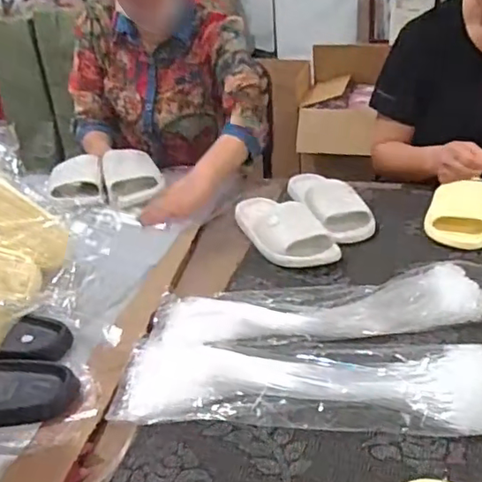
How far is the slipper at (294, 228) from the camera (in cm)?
97.3
